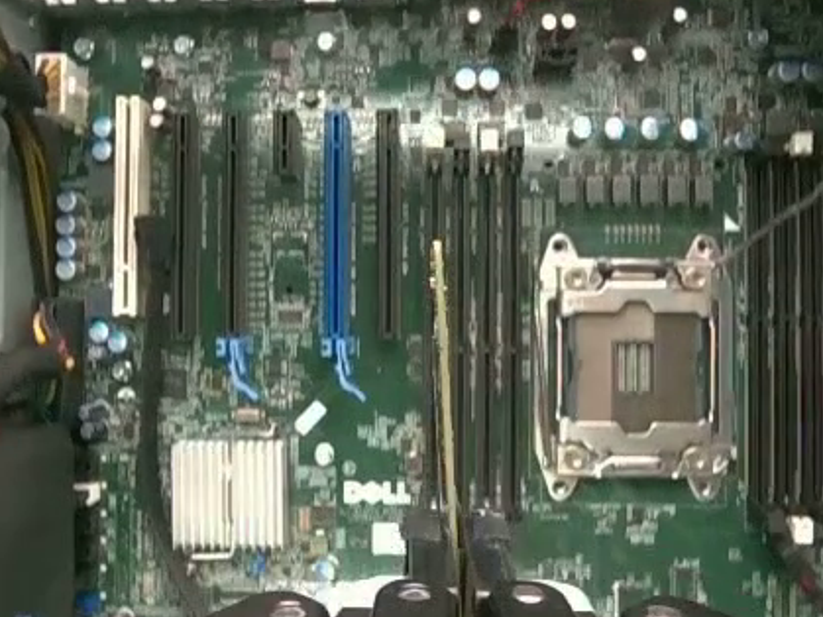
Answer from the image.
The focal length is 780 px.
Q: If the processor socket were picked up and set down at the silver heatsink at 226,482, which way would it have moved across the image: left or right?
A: Left
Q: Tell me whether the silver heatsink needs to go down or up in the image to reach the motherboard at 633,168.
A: Up
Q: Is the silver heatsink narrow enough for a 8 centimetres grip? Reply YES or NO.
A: YES
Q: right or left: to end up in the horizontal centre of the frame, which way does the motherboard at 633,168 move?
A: Left
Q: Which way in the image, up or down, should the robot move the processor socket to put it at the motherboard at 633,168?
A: Up
